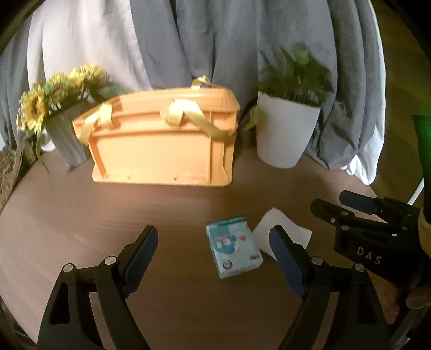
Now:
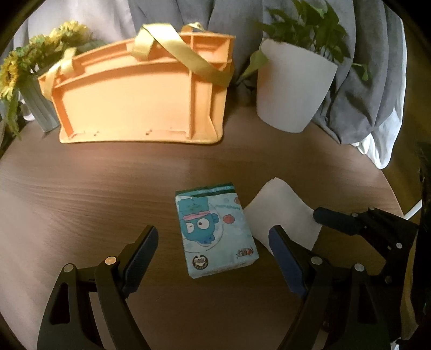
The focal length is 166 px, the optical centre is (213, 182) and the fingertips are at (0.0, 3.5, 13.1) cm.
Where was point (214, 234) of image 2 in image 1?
[234, 247]
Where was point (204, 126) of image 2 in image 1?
[219, 173]
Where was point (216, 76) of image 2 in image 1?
[227, 139]
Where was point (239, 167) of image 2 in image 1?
[247, 202]
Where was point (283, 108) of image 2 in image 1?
[278, 150]
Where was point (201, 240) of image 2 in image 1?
[226, 251]
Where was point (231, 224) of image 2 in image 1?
[244, 241]
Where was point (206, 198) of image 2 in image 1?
[227, 226]
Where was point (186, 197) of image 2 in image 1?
[214, 226]
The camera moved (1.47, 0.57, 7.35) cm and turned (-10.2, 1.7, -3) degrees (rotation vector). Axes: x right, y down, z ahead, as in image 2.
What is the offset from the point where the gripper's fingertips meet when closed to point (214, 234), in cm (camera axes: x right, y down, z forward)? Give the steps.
Same point in image 1: (234, 247)
Lens distortion: too large to triangulate
Depth by eye ≈ 11.6 cm
Right of the camera = (x − centre x) × depth / focal length = (214 − 213) × 11.6 / 166 = 0.1 cm
Down from the camera = (y − centre y) × depth / focal length = (234 − 182) × 11.6 / 166 = 3.6 cm
Offset = (right, down, depth) − fingertips = (0.1, 3.6, 11.6) − (0.0, 3.5, 13.1) = (0.1, 0.1, -1.5) cm
Would the fingertips close on that exact spot? yes
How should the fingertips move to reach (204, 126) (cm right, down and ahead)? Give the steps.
Same point in image 1: (219, 173)
Lens distortion: too large to triangulate
Depth by eye ≈ 20.0 cm
Right of the camera ≈ -1.1 cm
Down from the camera ≈ -7.1 cm
Offset = (right, down, depth) − fingertips = (-1.1, -7.1, 20.0) − (0.0, 3.5, 13.1) = (-1.1, -10.6, 6.9) cm
Would the fingertips close on that exact spot? no
